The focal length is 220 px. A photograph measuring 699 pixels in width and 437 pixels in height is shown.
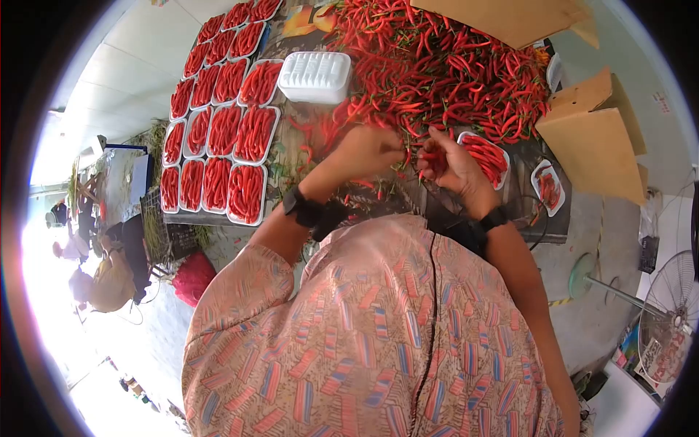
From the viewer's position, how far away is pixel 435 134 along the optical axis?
0.31 m

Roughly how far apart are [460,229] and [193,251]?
5.051ft

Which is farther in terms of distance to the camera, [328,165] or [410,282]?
[328,165]

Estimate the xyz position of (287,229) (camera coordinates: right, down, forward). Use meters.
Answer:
(-0.112, -0.002, 0.296)

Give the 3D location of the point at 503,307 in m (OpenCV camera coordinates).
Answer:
(0.121, 0.069, 0.168)

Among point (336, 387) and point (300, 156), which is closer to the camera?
point (336, 387)

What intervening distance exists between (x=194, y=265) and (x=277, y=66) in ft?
4.08

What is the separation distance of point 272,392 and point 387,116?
45.5 centimetres

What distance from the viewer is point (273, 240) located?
291mm

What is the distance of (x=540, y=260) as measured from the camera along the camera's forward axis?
128.0cm

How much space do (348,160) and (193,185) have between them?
413 mm

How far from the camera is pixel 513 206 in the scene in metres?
0.45

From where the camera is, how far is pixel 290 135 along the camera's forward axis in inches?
16.59

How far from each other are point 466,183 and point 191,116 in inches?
25.75

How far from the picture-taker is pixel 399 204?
449 millimetres

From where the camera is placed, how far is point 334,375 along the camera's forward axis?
12.3 centimetres

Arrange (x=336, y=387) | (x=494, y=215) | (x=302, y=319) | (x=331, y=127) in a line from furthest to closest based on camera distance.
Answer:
(x=331, y=127), (x=494, y=215), (x=302, y=319), (x=336, y=387)

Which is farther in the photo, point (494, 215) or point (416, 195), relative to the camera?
point (416, 195)

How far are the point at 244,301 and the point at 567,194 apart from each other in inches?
29.48

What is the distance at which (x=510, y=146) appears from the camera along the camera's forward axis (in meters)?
0.42

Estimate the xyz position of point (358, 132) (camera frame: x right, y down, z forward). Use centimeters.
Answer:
(-1.5, -13.6, 28.8)

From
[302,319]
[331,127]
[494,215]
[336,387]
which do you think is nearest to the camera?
[336,387]

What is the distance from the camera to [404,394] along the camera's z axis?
4.41 inches
